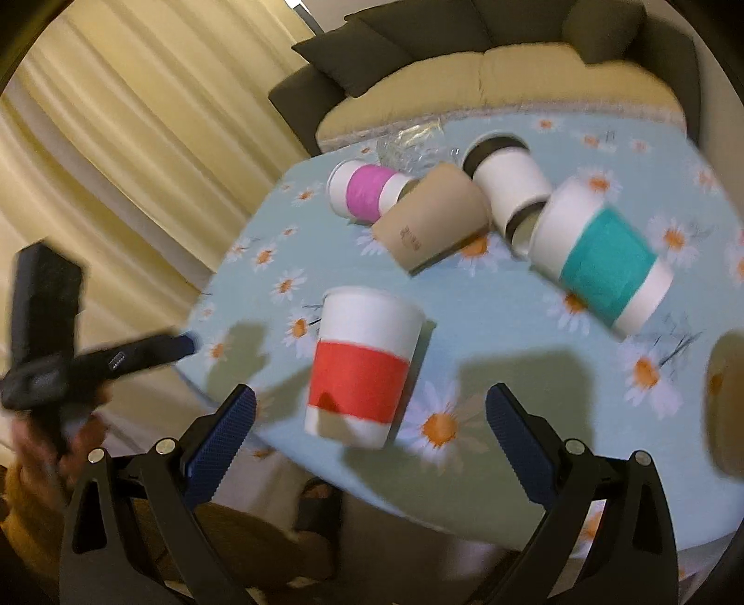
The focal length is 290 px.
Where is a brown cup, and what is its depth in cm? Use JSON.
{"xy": [445, 209], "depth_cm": 20.5}
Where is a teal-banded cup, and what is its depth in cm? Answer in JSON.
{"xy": [585, 246], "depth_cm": 12.7}
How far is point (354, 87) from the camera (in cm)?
77.3
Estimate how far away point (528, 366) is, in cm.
16.4
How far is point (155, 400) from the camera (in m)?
0.724
